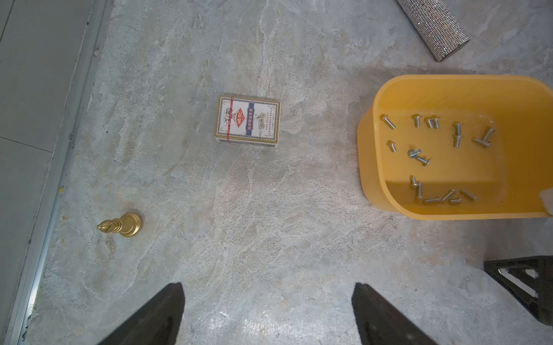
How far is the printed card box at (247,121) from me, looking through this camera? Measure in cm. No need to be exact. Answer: 26cm.
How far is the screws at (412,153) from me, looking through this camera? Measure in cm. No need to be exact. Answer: 28cm.
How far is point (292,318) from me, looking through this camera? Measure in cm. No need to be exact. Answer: 25cm.
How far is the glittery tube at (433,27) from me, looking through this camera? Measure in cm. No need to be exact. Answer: 29cm.
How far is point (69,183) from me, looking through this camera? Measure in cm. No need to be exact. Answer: 26cm.
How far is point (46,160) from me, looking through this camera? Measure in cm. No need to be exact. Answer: 29cm.
